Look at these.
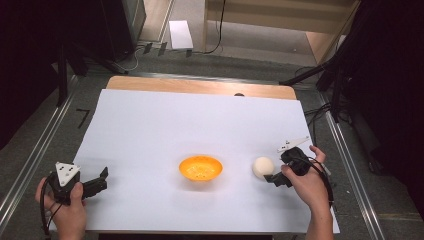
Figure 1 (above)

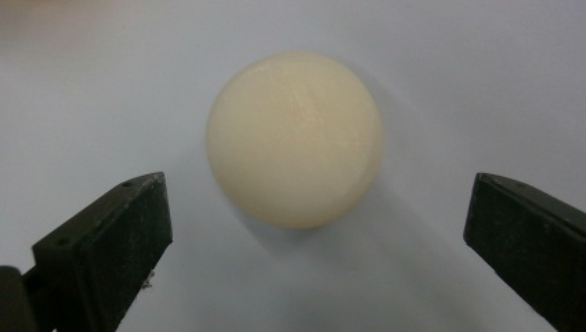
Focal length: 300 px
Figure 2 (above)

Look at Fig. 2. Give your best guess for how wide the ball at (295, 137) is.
6.1 centimetres

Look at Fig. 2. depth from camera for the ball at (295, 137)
9.9 centimetres

